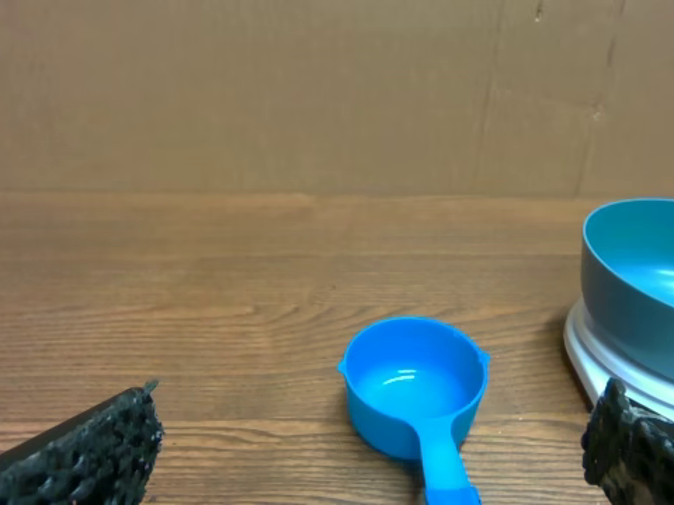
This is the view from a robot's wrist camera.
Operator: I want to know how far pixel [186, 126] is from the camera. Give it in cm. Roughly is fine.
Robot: 59
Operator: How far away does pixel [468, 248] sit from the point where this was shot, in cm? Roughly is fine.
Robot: 48
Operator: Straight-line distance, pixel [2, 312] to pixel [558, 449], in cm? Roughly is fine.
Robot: 45
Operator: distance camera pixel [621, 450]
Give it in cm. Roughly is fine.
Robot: 8
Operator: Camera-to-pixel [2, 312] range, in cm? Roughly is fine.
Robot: 41
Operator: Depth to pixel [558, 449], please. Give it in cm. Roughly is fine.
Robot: 27
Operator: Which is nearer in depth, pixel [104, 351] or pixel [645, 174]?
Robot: pixel [104, 351]
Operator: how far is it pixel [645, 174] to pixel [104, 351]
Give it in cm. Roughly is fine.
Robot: 66
